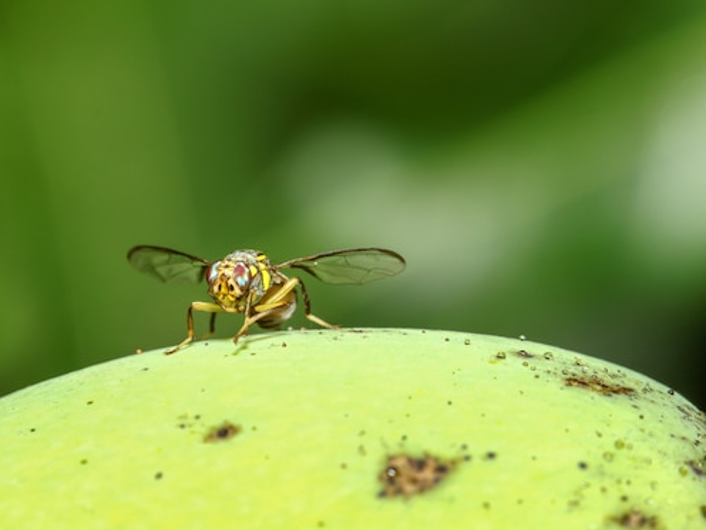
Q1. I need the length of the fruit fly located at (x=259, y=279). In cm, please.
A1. It's 1.4cm long.

